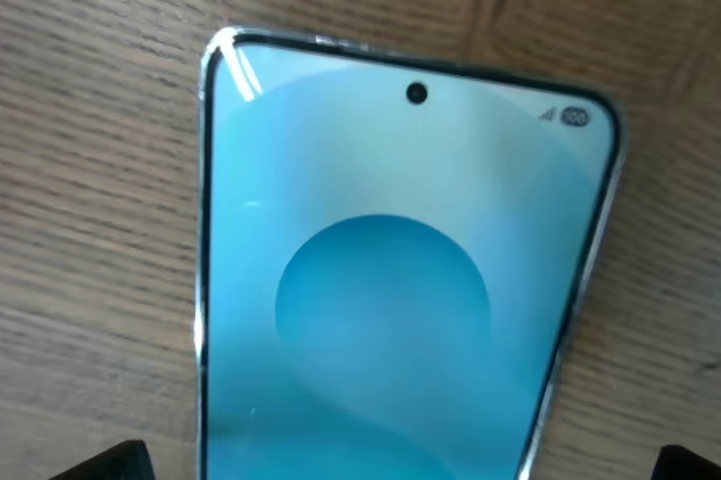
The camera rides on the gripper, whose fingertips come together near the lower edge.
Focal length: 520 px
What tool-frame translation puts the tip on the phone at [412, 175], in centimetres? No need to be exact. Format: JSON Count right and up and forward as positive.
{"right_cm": 0, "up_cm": 5, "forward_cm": 2}
